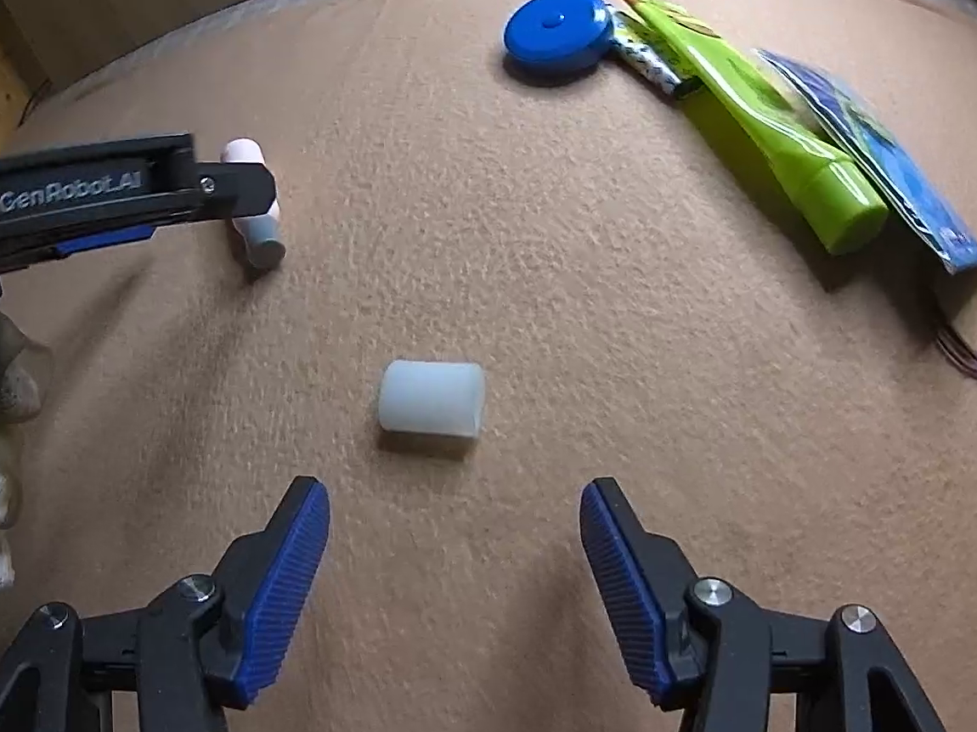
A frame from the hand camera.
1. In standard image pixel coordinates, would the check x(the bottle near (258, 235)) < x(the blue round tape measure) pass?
yes
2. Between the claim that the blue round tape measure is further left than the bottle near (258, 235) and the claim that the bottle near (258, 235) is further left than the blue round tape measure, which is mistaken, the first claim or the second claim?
the first claim
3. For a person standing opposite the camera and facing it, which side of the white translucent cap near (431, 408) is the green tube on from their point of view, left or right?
left
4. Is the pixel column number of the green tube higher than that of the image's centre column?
yes
